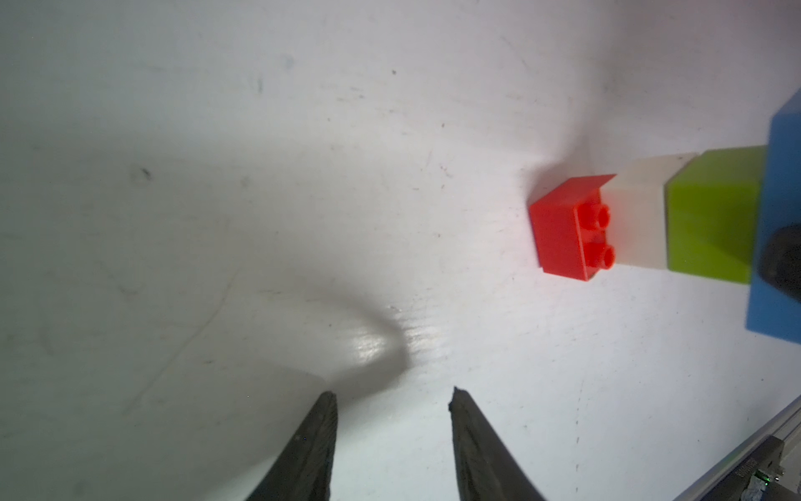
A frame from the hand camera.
true length of the lego @ column 571, row 216 (centimeters): 3.9
